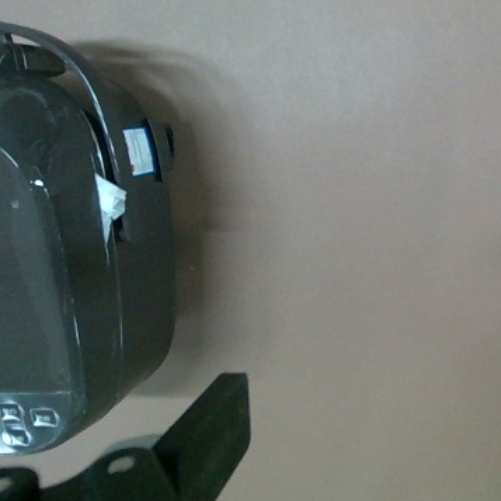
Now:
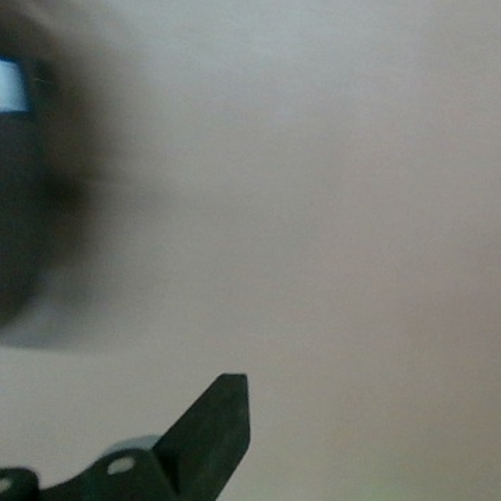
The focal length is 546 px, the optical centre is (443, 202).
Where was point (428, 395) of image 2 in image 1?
out of view
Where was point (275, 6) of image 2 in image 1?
[375, 54]
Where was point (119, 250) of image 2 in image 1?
[240, 295]
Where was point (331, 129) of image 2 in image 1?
[435, 164]
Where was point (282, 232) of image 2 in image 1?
[393, 265]
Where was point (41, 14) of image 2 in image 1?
[161, 83]
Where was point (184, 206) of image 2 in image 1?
[299, 249]
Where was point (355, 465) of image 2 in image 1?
[475, 486]
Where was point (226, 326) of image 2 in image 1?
[344, 359]
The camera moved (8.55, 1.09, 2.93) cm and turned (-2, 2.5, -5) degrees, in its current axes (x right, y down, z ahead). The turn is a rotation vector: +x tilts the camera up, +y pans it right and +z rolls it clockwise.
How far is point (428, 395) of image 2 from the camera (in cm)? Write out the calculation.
Match in image 1: out of view, so can't triangulate
Depth by eye ≈ 63.0 cm
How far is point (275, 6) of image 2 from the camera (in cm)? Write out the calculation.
Match in image 1: (375, 54)
Lens distortion: small
Corrected for the turn = (375, 54) rotated by (2, -2.5, 5) degrees = (364, 26)
Parallax in x = 364 − 275 = 89 px
Pixels from centre = 364 − 443 = -79 px
Depth = (focal length × move right − pixels from centre × move ahead) / parallax = (546 × 8.55 − (-79) × 2.93) / 89 = (4668.3 − (-231.47)) / 89 = 4899.77 / 89 = 55.1 cm
